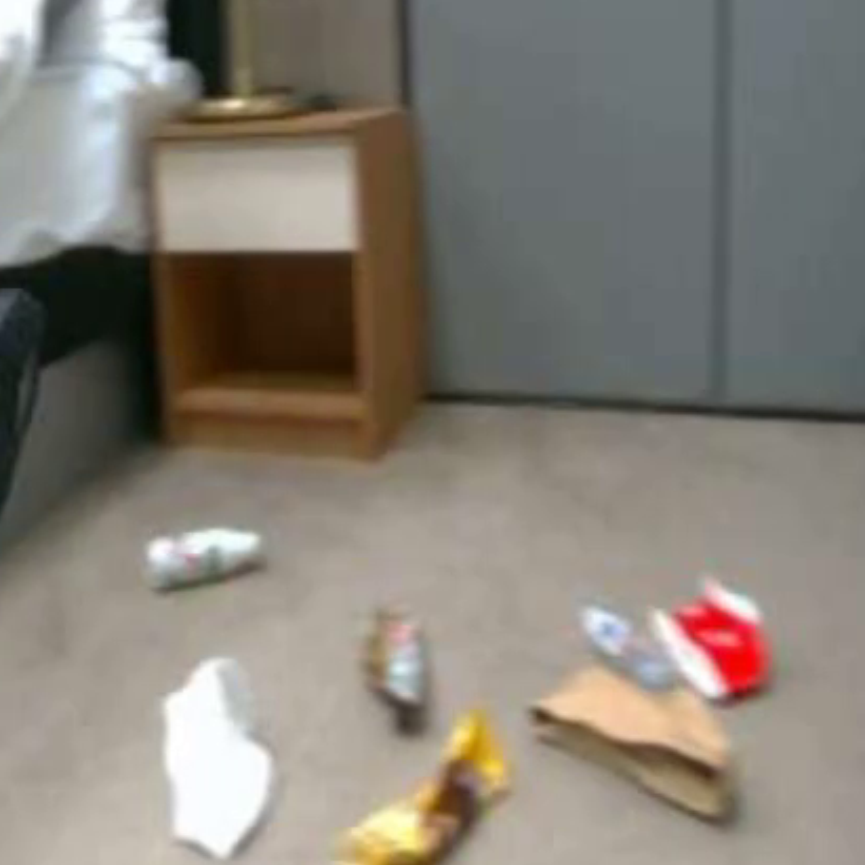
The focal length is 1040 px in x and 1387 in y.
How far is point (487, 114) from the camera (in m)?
1.83
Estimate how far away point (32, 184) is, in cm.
142.4
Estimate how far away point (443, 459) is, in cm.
169.3
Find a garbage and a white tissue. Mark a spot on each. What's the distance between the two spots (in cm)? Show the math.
Garbage: pixel (419, 828), depth ≈ 87.5 cm
White tissue: pixel (215, 765), depth ≈ 95.6 cm
Gap across the image ≈ 18.9 cm
Depth gap = 95.6 − 87.5 = 8.1 cm
Total distance = √(gap across the image² + depth gap²) = √(18.9² + 8.1²) = 20.6 cm
